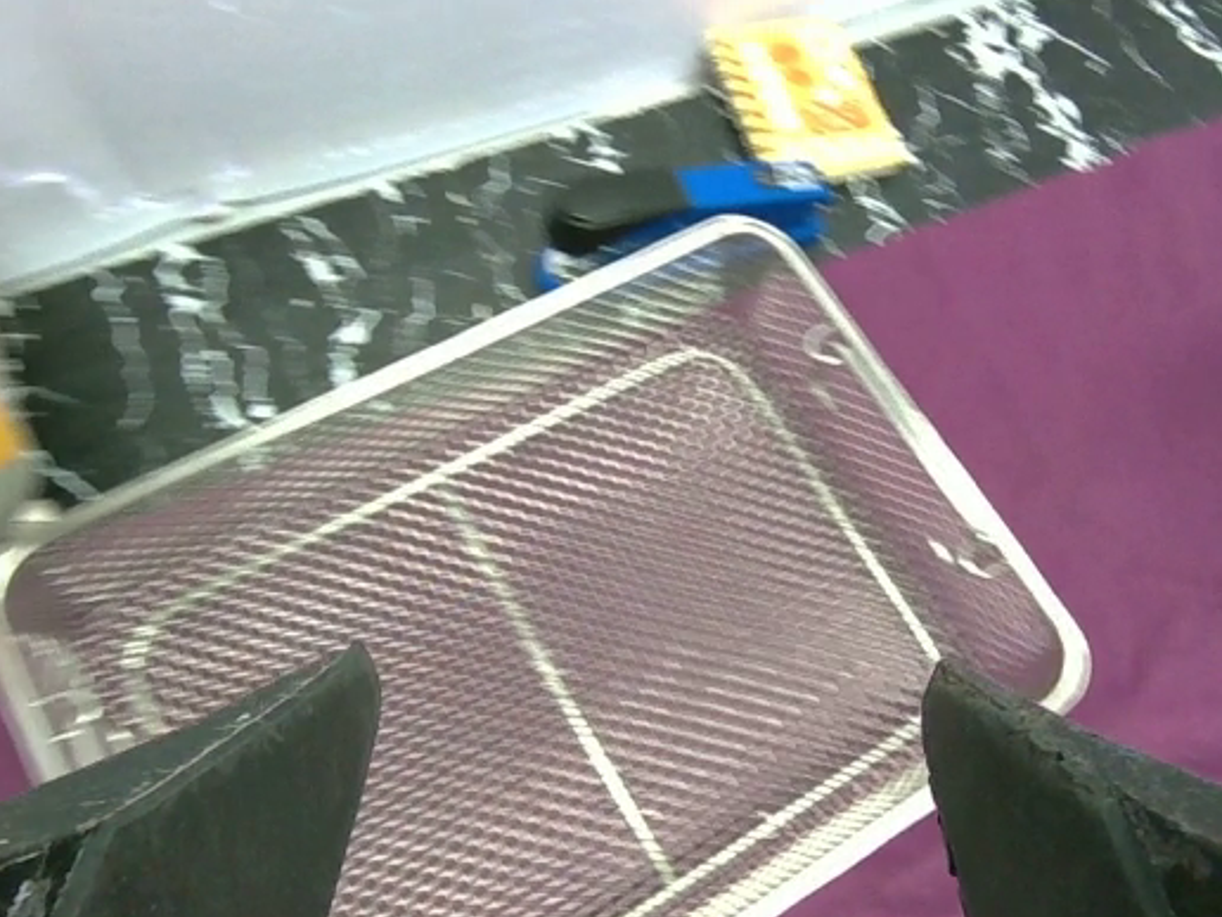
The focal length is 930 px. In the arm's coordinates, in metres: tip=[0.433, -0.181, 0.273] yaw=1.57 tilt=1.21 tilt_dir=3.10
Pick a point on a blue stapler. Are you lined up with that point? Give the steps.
Blue stapler: pixel (607, 216)
Going straight down, the gripper lands at: (575, 807)
Gap right in the image ~ 0.002 m
Gap up in the image ~ 0.252 m
Image right, in the arm's axes = (cos(yaw), sin(yaw)) = (cos(1.57), sin(1.57)) = (0.001, 1.000)
Image up, in the arm's axes = (-sin(yaw), cos(yaw)) = (-1.000, 0.001)
Move = gap right * image right + gap up * image up = 0.002 * (0.001, 1.000) + 0.252 * (-1.000, 0.001) = (-0.252, 0.002) m
Target = tip + move = (0.433, -0.181) + (-0.252, 0.002) = (0.181, -0.179) m
Length of the move = sqrt((-0.252)**2 + 0.002**2) = 0.252 m
Lined up (within 0.02 m)? 0.252 >= 0.02, so no
